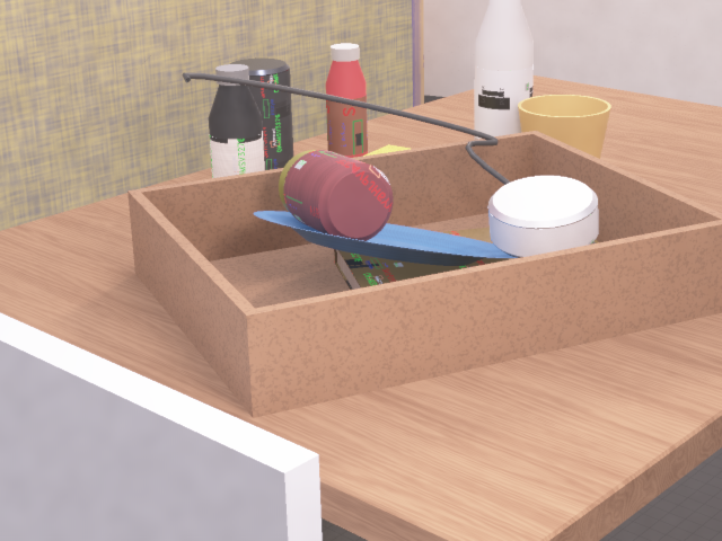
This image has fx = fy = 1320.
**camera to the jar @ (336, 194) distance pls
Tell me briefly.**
39.8 inches.

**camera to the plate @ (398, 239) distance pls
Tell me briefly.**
44.3 inches.

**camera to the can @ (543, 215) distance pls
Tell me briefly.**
39.3 inches.

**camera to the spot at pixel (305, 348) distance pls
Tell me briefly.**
35.0 inches.

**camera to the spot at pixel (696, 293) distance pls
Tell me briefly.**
40.0 inches.

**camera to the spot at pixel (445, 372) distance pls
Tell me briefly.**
37.1 inches.

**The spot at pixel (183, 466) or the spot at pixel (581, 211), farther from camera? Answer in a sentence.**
The spot at pixel (581, 211) is further.

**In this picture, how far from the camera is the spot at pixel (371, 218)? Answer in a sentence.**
Its depth is about 40.4 inches.

